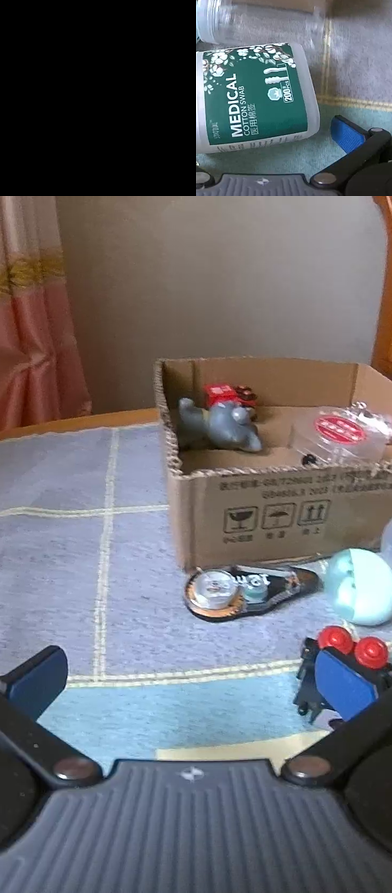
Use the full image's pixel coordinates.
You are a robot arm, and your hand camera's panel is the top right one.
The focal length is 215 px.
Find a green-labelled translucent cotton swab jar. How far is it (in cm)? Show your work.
Position in the image: (246, 98)
Edges: (237, 47), (248, 148)
Apparent span = sqrt((248 - 237)^2 + (148 - 47)^2) = 102 px
Real span ≈ 6.0 cm
Distance from the camera = focal length * real span / apparent span = 215 * 6.0 / 102 = 12.6 cm
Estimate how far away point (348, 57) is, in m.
0.177
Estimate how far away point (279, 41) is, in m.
0.184
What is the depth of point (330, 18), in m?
0.195
